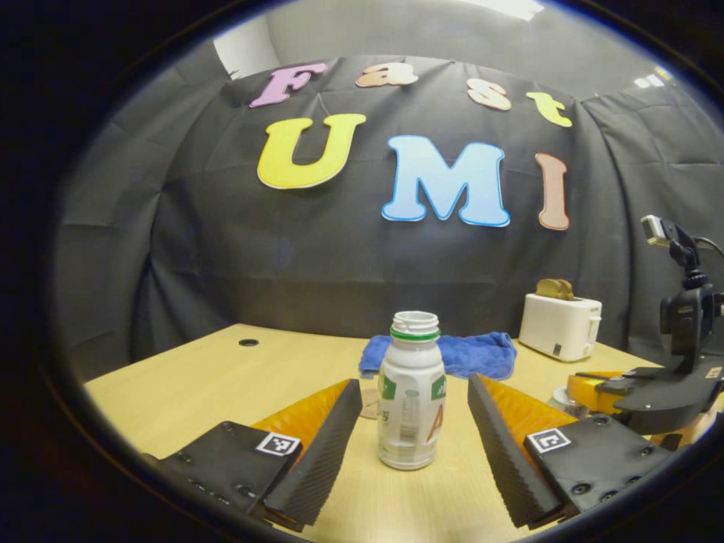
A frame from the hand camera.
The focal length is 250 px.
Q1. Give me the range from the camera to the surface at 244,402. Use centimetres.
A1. 31.6

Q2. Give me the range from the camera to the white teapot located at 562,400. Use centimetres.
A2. 17.7

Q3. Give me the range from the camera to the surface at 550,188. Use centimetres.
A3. 59.3

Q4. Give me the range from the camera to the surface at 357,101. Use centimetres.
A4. 70.6

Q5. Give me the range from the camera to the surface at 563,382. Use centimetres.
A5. 30.8

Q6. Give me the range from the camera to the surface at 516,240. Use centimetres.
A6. 61.2

